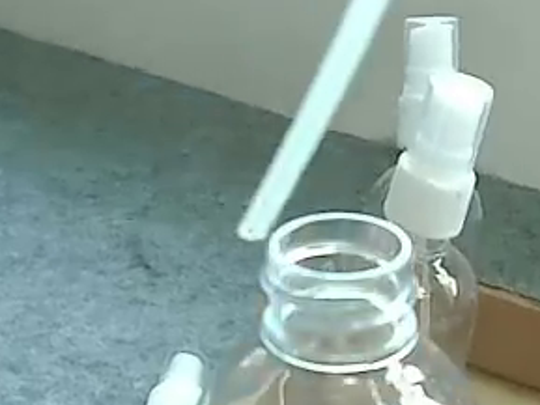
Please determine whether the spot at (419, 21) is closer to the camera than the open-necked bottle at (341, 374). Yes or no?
No
